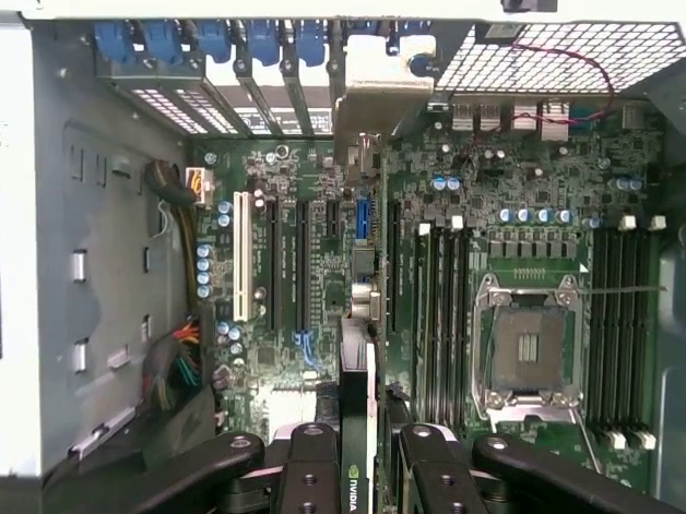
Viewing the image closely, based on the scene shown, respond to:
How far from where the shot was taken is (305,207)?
0.950ft

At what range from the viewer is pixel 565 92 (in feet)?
0.839

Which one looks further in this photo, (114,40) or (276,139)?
(276,139)

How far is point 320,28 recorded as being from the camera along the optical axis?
173 mm

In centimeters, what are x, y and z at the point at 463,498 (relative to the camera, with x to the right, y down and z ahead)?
(2.2, 4.3, 7.6)

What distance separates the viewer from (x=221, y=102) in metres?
0.223

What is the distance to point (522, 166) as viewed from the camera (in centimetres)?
29.6

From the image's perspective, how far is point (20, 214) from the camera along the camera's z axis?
0.500 feet

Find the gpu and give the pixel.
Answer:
[357, 491]

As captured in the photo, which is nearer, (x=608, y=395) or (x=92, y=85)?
(x=92, y=85)

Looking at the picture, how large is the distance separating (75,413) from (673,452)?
1.170 ft

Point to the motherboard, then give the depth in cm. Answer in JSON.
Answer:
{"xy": [287, 358], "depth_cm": 29.9}

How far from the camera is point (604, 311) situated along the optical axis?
0.978ft

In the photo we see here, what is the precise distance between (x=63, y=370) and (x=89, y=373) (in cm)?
1.8

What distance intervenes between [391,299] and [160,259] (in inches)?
5.98

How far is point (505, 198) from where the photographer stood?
0.974 feet

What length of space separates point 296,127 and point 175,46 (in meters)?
0.102

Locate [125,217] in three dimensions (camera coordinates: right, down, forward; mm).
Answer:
(-111, -20, 218)
